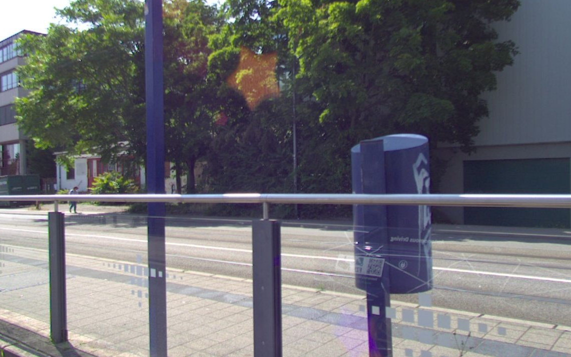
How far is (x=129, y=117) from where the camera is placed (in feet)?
76.5

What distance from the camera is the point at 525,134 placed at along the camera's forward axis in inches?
813

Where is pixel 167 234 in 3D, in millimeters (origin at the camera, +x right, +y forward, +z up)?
(-3090, 12826, -1431)

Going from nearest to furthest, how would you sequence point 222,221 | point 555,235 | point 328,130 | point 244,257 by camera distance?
point 244,257 → point 555,235 → point 328,130 → point 222,221

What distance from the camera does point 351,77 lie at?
16.1 m

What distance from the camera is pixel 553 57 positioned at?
20047 mm

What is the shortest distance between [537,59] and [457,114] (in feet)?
12.8

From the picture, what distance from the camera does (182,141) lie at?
81.4 feet

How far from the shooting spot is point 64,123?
2467cm

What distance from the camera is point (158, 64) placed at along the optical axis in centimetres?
299

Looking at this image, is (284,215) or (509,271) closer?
(509,271)

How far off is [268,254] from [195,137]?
14.7 metres

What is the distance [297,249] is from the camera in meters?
9.29

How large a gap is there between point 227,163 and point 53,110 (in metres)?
9.15

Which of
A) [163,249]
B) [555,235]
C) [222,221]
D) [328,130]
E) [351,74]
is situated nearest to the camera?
[163,249]

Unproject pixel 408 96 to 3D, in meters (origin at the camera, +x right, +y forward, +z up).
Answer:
(4.31, 18.14, 2.81)

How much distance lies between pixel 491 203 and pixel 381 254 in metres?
15.1

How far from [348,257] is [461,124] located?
13.3 m

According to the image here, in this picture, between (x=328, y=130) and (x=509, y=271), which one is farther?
(x=328, y=130)

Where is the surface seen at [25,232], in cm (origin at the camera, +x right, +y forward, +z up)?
(-761, 1403, -155)

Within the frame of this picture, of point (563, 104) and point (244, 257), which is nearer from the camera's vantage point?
point (244, 257)

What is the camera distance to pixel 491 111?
21378 millimetres

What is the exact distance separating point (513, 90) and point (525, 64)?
1043 millimetres
